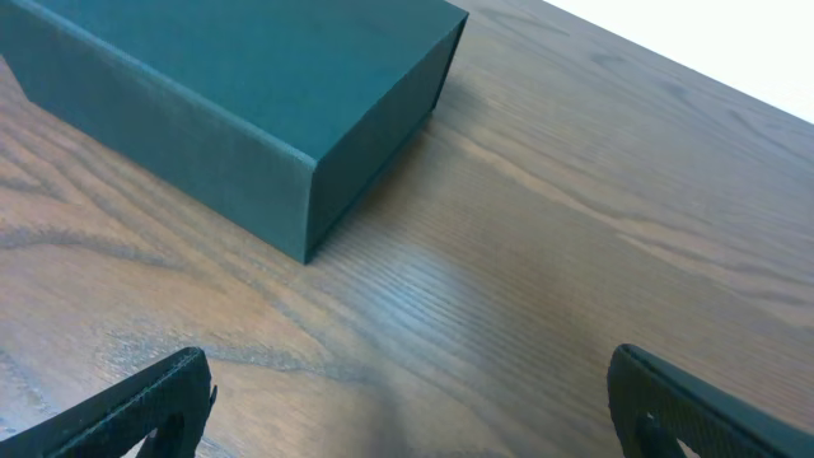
From the hand's current position, the box at x=263, y=97 is to the left.
Depth-wise, along the approach, the box at x=263, y=97 lies in front of the fingers by 0.115 m.
To point right at the box at x=263, y=97, the image-frame shift for the gripper is up.
